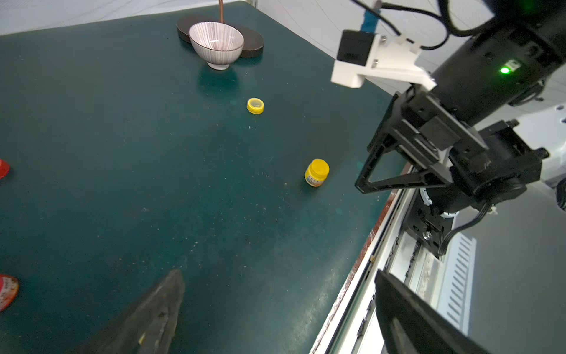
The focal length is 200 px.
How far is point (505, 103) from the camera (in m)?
0.15
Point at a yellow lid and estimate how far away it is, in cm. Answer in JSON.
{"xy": [254, 102], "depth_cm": 39.7}
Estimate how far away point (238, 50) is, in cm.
40.4
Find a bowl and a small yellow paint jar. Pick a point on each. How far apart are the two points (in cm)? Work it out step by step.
Bowl: at (217, 39), depth ≈ 44.9 cm
Small yellow paint jar: at (317, 171), depth ≈ 31.0 cm
Offset in the image plane ≈ 34.4 cm
Depth offset = 44.9 - 31.0 = 13.9 cm
Distance = √(offset in the image plane² + depth offset²) = √(34.4² + 13.9²) = 37.1 cm
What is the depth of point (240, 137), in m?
0.35
